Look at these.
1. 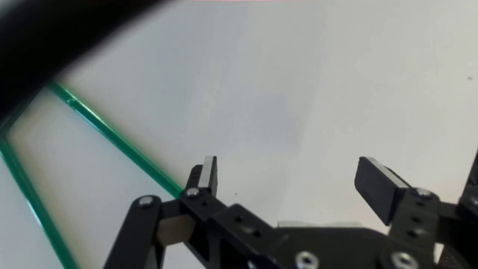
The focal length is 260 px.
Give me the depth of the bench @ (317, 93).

0.193 m

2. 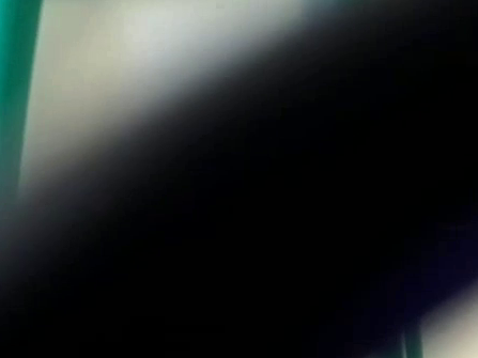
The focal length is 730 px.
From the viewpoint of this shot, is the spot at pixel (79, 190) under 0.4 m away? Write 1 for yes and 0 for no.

1

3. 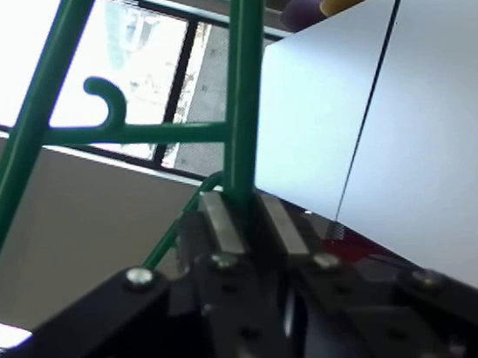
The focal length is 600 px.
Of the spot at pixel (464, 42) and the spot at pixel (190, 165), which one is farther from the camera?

the spot at pixel (190, 165)

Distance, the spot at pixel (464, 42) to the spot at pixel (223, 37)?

2.572 m

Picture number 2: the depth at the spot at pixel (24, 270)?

0.156 m

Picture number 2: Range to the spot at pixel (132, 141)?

0.142 m

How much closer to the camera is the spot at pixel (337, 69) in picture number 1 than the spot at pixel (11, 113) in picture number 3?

3.459 m

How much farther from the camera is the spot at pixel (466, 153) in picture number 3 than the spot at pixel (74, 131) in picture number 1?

1.211 m

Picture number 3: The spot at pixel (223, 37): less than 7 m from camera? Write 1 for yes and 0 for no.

1

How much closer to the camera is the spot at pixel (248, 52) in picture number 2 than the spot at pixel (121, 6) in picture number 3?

3.622 m

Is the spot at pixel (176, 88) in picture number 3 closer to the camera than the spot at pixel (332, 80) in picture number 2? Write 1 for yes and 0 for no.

0

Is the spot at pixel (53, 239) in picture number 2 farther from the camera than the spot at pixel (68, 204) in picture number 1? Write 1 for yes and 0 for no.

0

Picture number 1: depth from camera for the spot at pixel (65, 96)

0.193 m

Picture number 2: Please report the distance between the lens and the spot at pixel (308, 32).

0.128 m

